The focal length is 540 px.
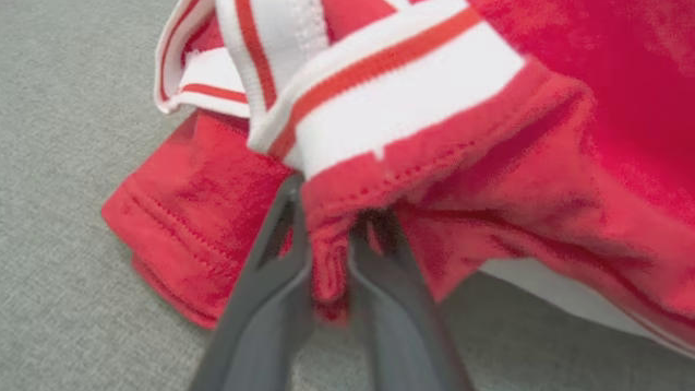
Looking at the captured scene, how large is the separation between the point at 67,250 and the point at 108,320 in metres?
0.04

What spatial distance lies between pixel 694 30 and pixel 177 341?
0.506ft

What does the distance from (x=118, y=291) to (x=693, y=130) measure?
6.62 inches

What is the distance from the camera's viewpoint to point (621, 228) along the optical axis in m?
0.10

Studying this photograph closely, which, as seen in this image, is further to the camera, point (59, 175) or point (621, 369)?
point (59, 175)

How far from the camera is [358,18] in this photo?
0.306 ft

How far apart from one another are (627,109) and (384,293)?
70 millimetres

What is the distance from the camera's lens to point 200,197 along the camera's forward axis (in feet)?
0.52

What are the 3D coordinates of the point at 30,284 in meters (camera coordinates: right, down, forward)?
(-0.113, 0.032, 0.186)

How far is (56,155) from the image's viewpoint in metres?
0.23

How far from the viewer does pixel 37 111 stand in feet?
0.85

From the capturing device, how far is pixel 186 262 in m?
0.16

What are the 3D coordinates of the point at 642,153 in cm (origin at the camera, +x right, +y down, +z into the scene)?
(5.8, -0.9, 11.1)

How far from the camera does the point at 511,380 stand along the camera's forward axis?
15.4cm

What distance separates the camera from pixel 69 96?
0.27 meters

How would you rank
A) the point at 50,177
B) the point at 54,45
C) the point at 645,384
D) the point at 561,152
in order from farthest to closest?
the point at 54,45 → the point at 50,177 → the point at 645,384 → the point at 561,152

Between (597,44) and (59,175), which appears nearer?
(597,44)
